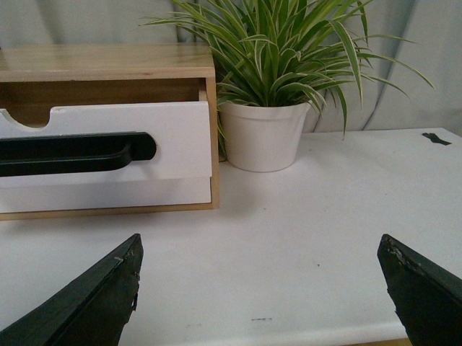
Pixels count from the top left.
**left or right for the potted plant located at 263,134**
Right

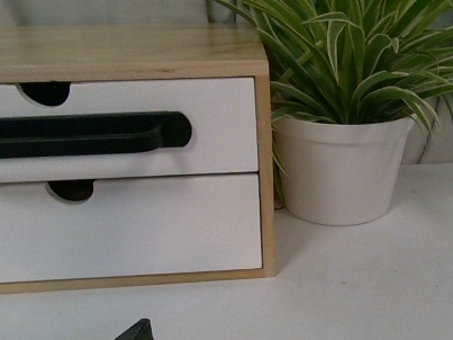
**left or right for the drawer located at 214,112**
Left

